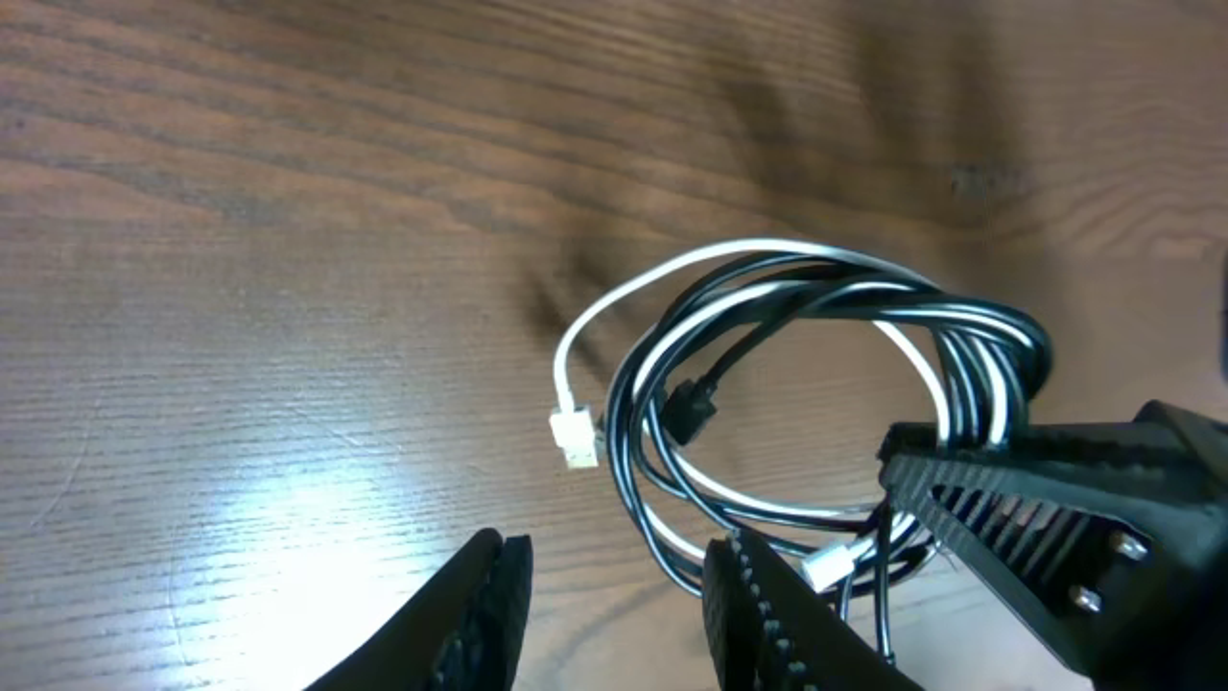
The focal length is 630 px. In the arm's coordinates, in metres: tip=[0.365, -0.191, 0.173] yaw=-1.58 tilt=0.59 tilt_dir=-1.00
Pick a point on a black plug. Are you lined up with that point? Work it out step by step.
Black plug: at (687, 411)
Where the gripper would land: (398, 370)
Offset right in the image: about 0.072 m
Offset up in the image: about -0.003 m
Image right, in the arm's axes = (cos(yaw), sin(yaw)) = (cos(-1.58), sin(-1.58)) = (-0.009, -1.000)
Image up, in the arm's axes = (-sin(yaw), cos(yaw)) = (1.000, -0.009)
Move = offset right * image right + offset up * image up = 0.072 * (-0.009, -1.000) + (-0.003) * (1.000, -0.009) = (-0.004, -0.072) m
New position = tip + move = (0.365, -0.191) + (-0.004, -0.072) = (0.361, -0.263) m
Length of the move = sqrt((-0.004)^2 + (-0.072)^2) = 0.072 m
Lined up (within 0.02 m)? 0.072 >= 0.02, so no
